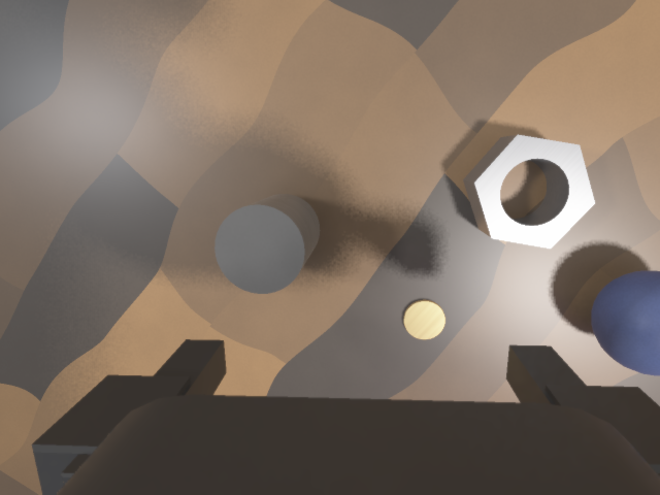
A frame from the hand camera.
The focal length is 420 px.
How far off is the nut seen at [556, 202] from whoever took this picture? Answer: 0.16 m.
which of the cylinder seen at [267, 242] and the point at [236, 85] does the camera see from farther away Answer: The point at [236, 85].
Which one is more distant from the lens: the ball seen at [655, 323] or the coin seen at [424, 320]? Answer: The coin.
As seen in the photo, which lies farther from the camera: the point at [206, 142] or the point at [278, 202]? Answer: The point at [206, 142].
What's the range from the camera to the point at [497, 47]? Answer: 0.16 m.
How far does the camera sit from the point at [411, 234]? Answer: 0.18 m.
